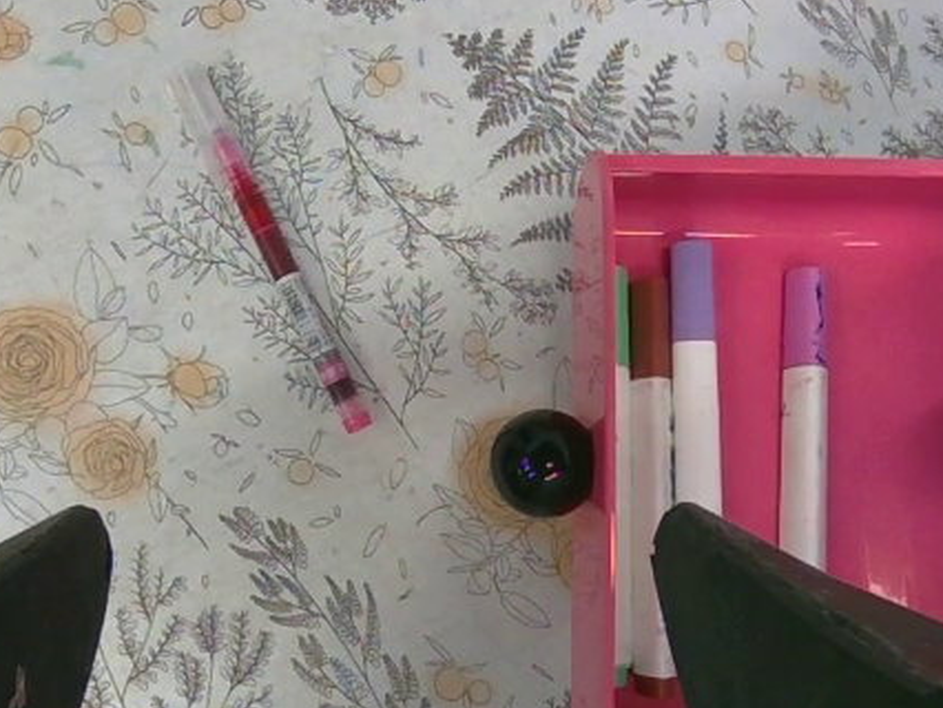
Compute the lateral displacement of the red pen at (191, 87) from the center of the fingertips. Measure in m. 0.067 m left.
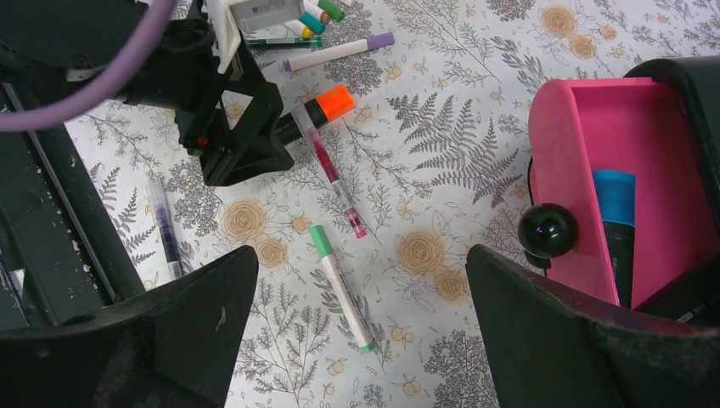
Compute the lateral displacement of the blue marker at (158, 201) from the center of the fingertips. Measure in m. 0.196 m left.
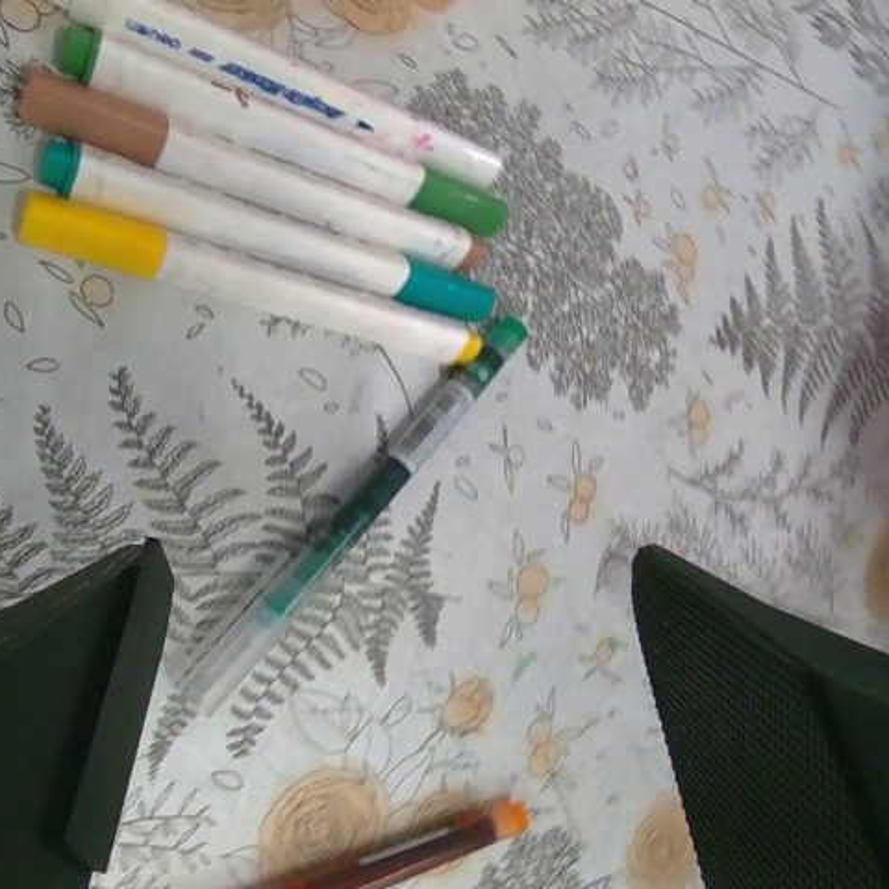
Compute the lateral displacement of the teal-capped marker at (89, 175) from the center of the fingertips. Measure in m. 0.068 m left.
